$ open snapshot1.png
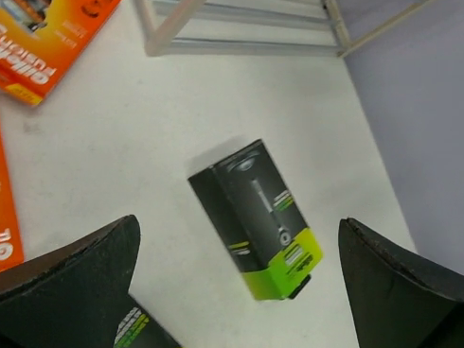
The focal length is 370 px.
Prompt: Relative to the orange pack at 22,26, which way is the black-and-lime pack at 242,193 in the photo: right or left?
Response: right

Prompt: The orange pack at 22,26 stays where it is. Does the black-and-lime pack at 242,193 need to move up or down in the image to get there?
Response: up

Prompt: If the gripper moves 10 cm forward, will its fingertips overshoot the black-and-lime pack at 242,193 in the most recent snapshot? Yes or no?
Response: no

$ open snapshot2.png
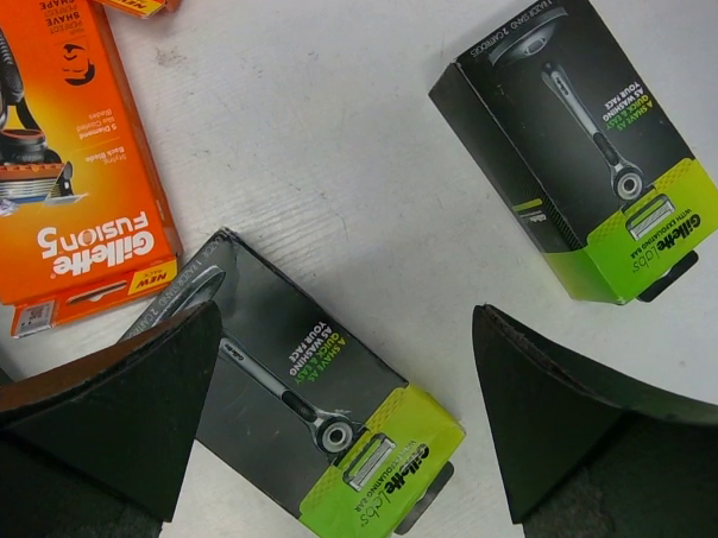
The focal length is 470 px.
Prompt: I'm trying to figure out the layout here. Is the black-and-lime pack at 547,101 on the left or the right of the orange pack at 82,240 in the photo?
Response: right

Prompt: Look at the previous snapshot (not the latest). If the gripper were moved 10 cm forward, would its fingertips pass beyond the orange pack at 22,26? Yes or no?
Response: no

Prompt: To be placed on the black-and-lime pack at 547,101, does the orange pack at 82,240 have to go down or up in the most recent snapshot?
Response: up

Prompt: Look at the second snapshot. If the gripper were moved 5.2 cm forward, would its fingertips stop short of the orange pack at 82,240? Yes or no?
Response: yes

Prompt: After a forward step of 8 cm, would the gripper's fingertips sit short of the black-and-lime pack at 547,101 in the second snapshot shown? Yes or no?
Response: yes

